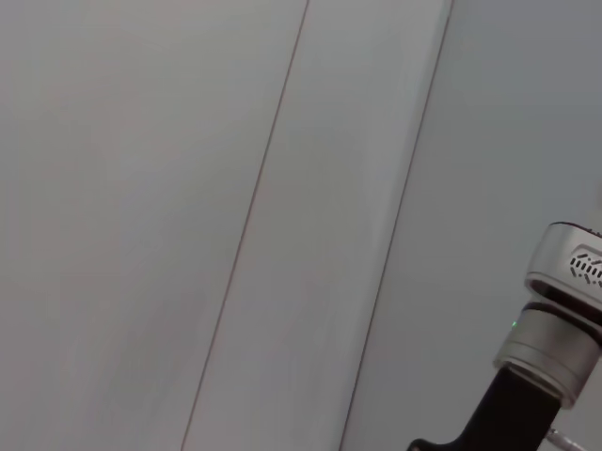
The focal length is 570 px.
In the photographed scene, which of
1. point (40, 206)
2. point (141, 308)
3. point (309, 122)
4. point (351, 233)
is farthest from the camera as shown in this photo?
point (351, 233)

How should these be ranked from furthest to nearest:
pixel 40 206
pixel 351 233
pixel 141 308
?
pixel 351 233 → pixel 141 308 → pixel 40 206

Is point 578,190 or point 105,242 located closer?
point 105,242

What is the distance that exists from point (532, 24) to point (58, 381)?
0.812 meters

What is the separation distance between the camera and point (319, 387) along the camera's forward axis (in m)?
0.792

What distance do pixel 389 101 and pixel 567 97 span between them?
0.824ft

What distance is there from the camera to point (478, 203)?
2.793 ft

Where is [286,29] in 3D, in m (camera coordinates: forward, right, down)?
(0.606, -0.009, -0.209)

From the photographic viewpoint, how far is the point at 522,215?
2.680ft

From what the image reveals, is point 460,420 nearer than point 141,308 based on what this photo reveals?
No

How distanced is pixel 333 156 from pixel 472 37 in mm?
373

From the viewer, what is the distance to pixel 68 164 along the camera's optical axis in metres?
0.421

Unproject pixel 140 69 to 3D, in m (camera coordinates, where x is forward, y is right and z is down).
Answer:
(0.460, -0.123, -0.126)

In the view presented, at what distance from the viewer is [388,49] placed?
2.635 ft

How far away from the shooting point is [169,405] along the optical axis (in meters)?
0.552

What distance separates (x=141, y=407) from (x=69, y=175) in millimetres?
226

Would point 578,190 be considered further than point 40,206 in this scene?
Yes

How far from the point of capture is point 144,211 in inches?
19.12

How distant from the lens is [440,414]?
2.667 ft

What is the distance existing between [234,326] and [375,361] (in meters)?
0.336

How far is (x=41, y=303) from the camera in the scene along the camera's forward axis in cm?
42.3

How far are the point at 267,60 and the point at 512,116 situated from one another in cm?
44.1

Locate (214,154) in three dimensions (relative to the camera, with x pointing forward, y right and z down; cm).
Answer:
(54.5, -7.6, -7.0)
